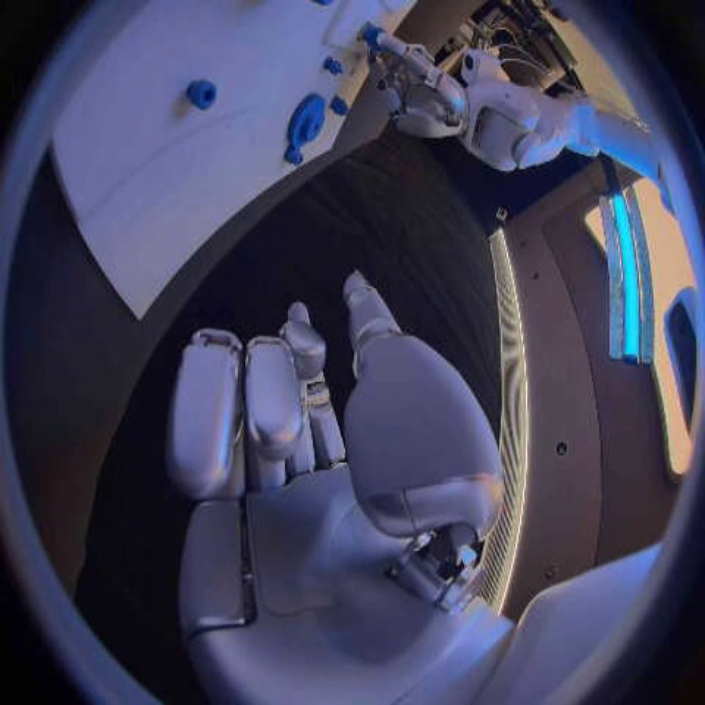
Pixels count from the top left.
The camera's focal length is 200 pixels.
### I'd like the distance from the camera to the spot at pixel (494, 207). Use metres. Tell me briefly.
2.01 m, roughly.

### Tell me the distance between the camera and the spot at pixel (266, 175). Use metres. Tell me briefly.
Around 0.21 m.

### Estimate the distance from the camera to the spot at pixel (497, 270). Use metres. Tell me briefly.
The spot at pixel (497, 270) sits about 1.86 m away.

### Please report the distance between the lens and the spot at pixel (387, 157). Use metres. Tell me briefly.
Close to 1.23 m.

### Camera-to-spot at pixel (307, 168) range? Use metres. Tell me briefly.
The spot at pixel (307, 168) sits about 0.33 m away.

